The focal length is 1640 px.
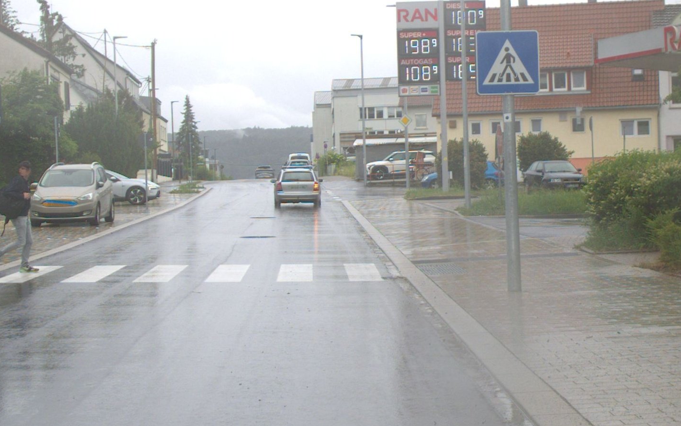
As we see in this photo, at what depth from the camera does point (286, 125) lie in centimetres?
1960

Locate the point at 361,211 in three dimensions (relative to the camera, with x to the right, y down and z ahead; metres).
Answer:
(0.25, -0.01, 19.57)

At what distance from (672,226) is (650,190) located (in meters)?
4.78

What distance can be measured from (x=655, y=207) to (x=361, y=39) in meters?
8.74

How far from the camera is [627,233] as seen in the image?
26.7 metres

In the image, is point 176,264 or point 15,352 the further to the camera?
point 15,352

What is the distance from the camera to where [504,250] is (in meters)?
27.9

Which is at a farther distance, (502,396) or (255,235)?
(255,235)

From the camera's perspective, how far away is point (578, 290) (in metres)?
19.3

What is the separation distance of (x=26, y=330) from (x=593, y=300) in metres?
14.5

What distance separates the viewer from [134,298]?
29.9 meters

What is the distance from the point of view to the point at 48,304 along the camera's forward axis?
29.5 meters

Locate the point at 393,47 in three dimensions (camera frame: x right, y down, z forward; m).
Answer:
(0.64, -1.96, 19.45)

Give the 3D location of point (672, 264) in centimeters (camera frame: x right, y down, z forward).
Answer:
(447, 69, 2205)

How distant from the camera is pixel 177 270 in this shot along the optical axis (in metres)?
24.5

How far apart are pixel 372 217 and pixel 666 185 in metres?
8.29

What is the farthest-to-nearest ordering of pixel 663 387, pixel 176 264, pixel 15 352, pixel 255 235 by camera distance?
pixel 15 352 → pixel 176 264 → pixel 255 235 → pixel 663 387

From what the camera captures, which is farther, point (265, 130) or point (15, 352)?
point (15, 352)

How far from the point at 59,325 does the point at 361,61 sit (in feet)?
38.9

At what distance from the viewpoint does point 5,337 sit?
29.6 metres

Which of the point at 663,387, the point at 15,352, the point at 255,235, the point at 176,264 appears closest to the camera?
the point at 663,387

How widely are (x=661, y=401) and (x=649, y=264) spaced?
40.3 ft

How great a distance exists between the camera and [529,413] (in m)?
10.4
